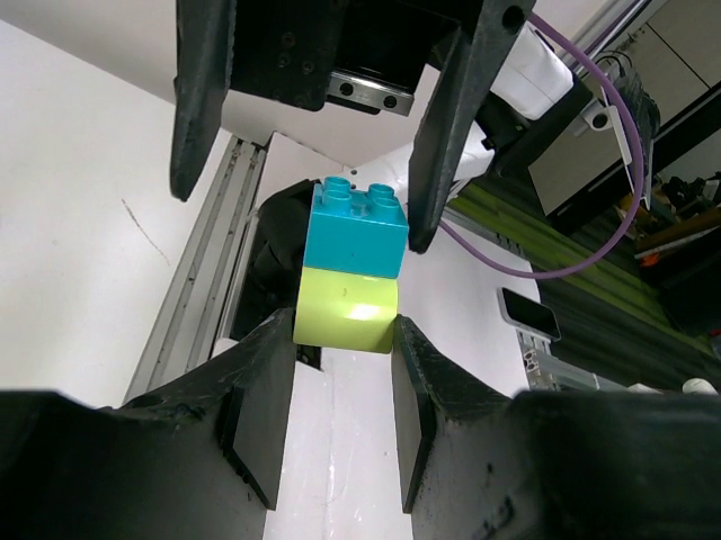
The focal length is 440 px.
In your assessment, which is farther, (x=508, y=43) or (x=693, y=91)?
(x=693, y=91)

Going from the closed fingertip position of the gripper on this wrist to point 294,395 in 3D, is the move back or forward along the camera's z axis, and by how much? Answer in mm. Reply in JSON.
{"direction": "back", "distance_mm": 70}

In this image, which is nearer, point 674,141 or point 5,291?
point 5,291

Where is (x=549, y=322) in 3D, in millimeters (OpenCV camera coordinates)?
(366, 94, 855)

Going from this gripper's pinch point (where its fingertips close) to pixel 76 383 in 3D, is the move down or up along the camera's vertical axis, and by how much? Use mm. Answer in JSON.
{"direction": "down", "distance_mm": 80}

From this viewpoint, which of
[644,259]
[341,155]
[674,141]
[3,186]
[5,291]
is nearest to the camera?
[5,291]

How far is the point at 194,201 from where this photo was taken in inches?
22.53

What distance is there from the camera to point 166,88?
672 mm

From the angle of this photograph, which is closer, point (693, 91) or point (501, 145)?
point (501, 145)

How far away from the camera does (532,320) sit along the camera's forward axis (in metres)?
0.83

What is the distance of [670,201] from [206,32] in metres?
4.98

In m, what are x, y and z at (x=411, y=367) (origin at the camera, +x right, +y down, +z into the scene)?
(0.012, 0.022, 0.102)

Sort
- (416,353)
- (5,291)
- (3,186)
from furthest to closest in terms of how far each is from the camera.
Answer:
(3,186), (5,291), (416,353)

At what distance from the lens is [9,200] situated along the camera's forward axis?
445 millimetres

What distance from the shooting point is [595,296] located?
311.9 centimetres

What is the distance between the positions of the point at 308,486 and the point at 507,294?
0.81 meters

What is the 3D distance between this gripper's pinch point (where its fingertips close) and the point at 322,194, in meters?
0.04

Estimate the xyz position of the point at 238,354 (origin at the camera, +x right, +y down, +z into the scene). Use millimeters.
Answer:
(-28, 18, 101)

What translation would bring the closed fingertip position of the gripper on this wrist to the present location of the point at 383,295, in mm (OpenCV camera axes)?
(14, -10, -6)

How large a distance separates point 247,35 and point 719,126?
363.5 centimetres

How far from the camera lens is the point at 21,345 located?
1.252ft

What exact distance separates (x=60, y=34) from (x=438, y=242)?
664 mm

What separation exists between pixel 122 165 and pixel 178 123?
489mm

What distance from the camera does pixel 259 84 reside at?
184 millimetres

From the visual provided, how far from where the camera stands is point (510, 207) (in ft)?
10.33

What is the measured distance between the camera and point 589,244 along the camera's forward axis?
3.59 meters

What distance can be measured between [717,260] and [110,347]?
14.341ft
